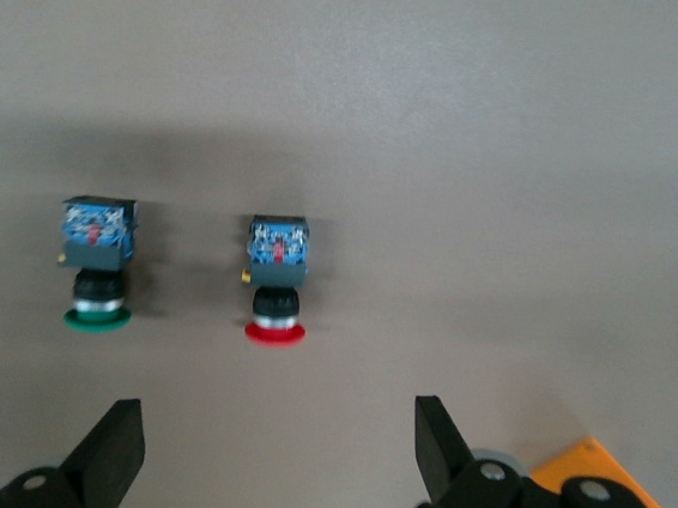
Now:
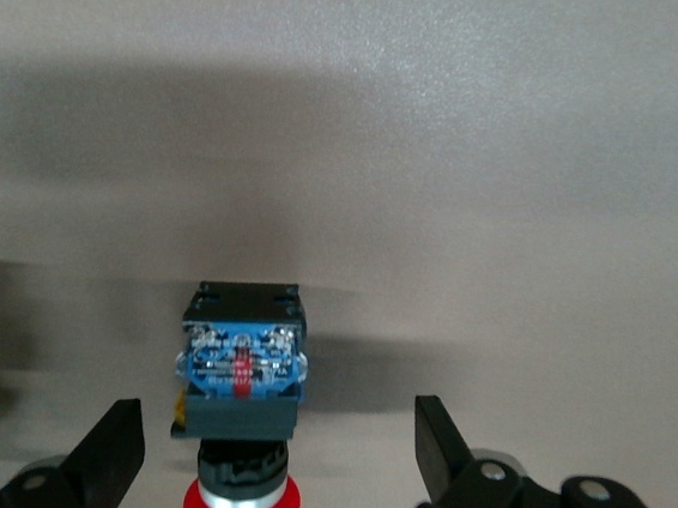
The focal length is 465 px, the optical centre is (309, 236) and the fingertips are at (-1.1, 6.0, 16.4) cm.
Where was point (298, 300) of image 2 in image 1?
[305, 221]
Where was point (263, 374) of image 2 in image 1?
[288, 251]
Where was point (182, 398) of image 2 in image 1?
[249, 266]
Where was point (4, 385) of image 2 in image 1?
[148, 272]
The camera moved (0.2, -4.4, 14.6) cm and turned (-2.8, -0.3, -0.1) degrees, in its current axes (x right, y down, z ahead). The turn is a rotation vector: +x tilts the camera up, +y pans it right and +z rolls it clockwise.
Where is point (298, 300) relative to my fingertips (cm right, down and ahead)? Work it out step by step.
Match in image 1: (305, 221)
Lens distortion: small
With the camera's turn undone = (305, 221) rotated by (2.8, 0.3, 0.1) degrees = (307, 198)
Disparity in y = 198 - 300 = -102 px
Pixels from centre = 198 - 236 = -38 px
Depth = (focal length × move down - pixels from centre × move ahead) / disparity = (465 × (-4.4) - (-38) × 14.6) / (-102) = (-2046 - (-554.8)) / (-102) = -1491.2 / (-102) = 14.6 cm
Right of the camera = (x - centre x) × depth / focal length = (298 - 309) × 14.6 / 465 = -0.3 cm
Down from the camera = (y - centre y) × depth / focal length = (300 - 236) × 14.6 / 465 = 2.0 cm
Offset = (right, down, depth) - fingertips = (-0.3, 2.0, 14.6) - (-1.1, 6.0, 16.4) = (0.8, -4.0, -1.8) cm
Between the fingers? no
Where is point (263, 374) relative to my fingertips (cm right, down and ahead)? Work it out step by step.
Match in image 1: (288, 251)
Lens distortion: small
With the camera's turn undone = (288, 251) rotated by (2.8, 0.3, 0.1) degrees = (290, 228)
Disparity in y = 228 - 374 = -146 px
Pixels from centre = 228 - 236 = -8 px
Depth = (focal length × move down - pixels from centre × move ahead) / disparity = (465 × (-4.4) - (-8) × 14.6) / (-146) = (-2046 - (-116.8)) / (-146) = -1929.2 / (-146) = 13.2 cm
Right of the camera = (x - centre x) × depth / focal length = (263 - 309) × 13.2 / 465 = -1.3 cm
Down from the camera = (y - centre y) × depth / focal length = (374 - 236) × 13.2 / 465 = 3.9 cm
Offset = (right, down, depth) - fingertips = (-1.3, 3.9, 13.2) - (-1.1, 6.0, 16.4) = (-0.2, -2.1, -3.2) cm
Between the fingers? no
